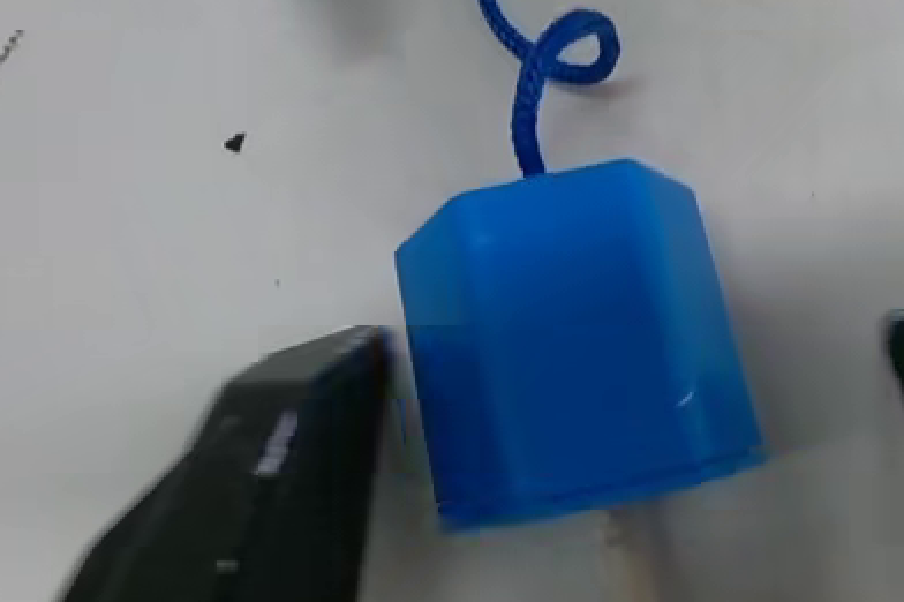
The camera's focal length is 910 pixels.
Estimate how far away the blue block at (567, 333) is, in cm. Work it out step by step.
Actual span ≈ 3.1 cm
Opposite edges: (532, 177), (607, 506)
Span in the image = sqrt((607 - 532)^2 + (506 - 177)^2) = 337 px
Depth = focal length * actual span / span in the image = 910 * 3.1 / 337 = 8.4 cm
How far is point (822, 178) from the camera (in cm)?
10.6
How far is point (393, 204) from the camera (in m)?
0.106
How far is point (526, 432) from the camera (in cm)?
7.9
